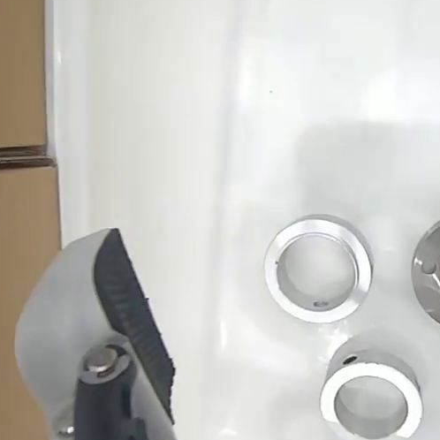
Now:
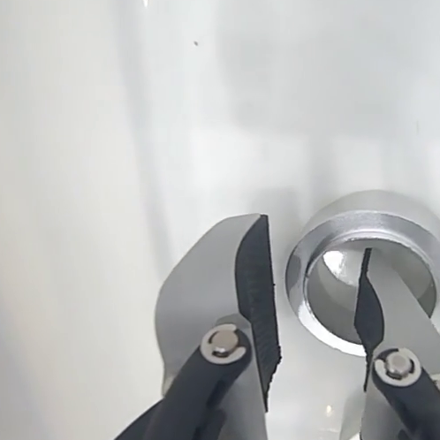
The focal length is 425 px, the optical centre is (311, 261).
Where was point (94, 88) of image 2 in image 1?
[196, 116]
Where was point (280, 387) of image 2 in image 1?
[285, 340]
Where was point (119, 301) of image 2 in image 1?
[178, 263]
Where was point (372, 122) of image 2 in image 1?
[365, 150]
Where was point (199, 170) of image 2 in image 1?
[254, 172]
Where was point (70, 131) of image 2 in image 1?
[174, 140]
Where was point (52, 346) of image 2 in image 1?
hidden
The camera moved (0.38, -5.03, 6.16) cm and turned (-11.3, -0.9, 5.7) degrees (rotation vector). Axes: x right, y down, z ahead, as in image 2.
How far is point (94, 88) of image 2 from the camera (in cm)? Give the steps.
In image 1: (196, 116)
Lens distortion: too large to triangulate
Estimated depth: about 12.0 cm
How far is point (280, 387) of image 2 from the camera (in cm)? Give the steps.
In image 1: (285, 340)
Lens distortion: small
With the camera's turn undone = (285, 340) rotated by (11.3, 0.9, -5.7) degrees = (296, 257)
Parallax in y = 257 - 387 = -130 px
Pixels from centre = 257 - 261 = -4 px
Depth = (focal length * move down - pixels from centre * move ahead) / parallax = (425 * (-5.03) - (-4) * 6.16) / (-130) = (-2137.75 - (-24.64)) / (-130) = -2113.11 / (-130) = 16.3 cm
